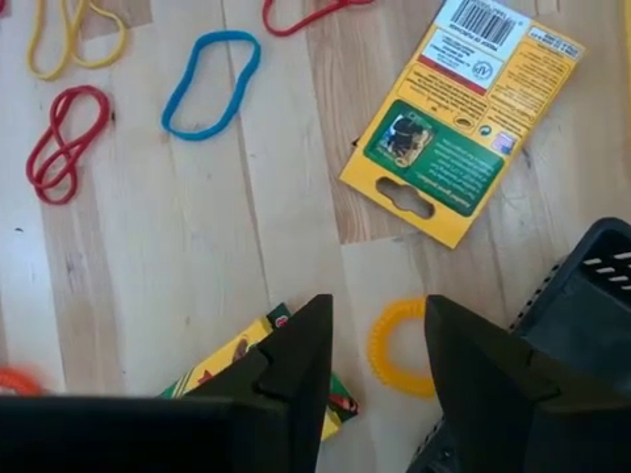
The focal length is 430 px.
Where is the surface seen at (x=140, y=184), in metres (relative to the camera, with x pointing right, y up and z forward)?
(-0.101, 0.030, 0.254)

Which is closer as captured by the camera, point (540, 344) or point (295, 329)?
point (295, 329)

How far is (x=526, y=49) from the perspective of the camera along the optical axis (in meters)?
0.201

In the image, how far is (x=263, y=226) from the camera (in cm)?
23.8

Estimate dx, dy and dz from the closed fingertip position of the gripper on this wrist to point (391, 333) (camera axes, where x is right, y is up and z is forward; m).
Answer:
(0.023, -0.032, 0.114)

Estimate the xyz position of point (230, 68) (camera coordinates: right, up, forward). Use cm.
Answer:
(-4.7, 9.4, 24.4)

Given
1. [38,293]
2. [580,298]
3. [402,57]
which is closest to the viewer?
[580,298]

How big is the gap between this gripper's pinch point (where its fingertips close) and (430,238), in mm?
121

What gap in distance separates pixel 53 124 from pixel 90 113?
22 mm

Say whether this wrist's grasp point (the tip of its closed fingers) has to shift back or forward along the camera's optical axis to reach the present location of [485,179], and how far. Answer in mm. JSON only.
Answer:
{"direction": "forward", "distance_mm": 96}

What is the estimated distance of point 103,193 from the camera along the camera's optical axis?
0.847 feet

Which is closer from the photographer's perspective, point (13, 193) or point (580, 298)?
point (580, 298)

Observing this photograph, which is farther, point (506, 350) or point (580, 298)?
point (580, 298)

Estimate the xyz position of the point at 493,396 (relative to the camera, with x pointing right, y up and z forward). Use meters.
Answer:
(0.029, -0.026, 0.067)

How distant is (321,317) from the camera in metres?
0.089

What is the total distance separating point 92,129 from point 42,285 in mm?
99

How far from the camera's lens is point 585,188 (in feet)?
0.674

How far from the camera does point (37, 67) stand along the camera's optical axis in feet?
0.881

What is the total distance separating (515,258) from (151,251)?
0.200m

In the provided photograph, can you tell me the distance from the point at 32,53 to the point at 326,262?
22.1 centimetres

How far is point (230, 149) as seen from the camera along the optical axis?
0.243m

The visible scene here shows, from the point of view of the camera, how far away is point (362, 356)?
226 millimetres

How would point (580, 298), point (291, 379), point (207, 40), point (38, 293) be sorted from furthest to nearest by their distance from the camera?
point (38, 293), point (207, 40), point (580, 298), point (291, 379)

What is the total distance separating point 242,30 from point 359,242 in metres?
0.135

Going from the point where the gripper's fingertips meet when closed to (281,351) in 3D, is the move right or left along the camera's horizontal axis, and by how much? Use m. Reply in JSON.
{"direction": "left", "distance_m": 0.022}

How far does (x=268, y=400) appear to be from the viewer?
0.184ft

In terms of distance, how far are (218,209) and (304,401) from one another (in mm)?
188
